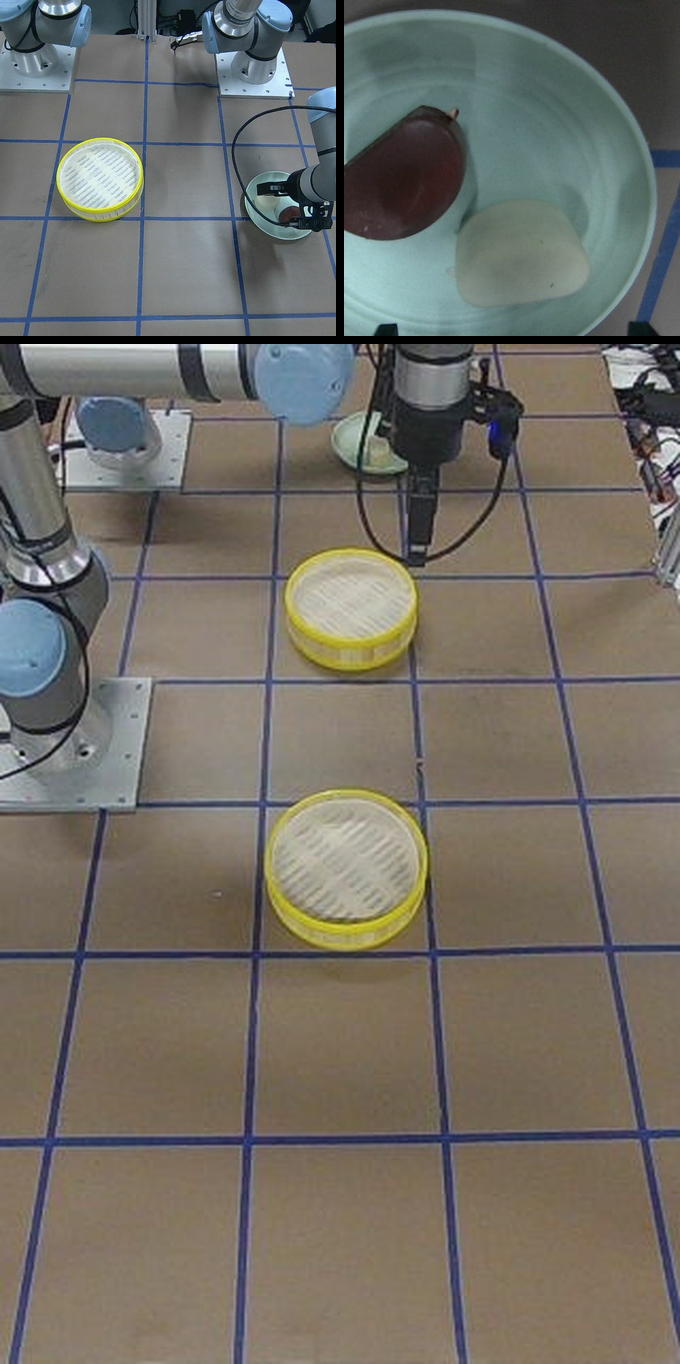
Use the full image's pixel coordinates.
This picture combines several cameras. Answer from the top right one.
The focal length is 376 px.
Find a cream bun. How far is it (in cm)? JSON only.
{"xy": [520, 254], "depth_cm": 16.3}
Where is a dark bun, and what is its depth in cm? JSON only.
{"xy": [398, 188], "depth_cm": 14.5}
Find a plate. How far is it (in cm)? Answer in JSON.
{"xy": [544, 105], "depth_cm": 16.8}
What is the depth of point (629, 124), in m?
0.152
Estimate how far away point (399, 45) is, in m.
0.144
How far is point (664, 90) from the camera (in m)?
0.173
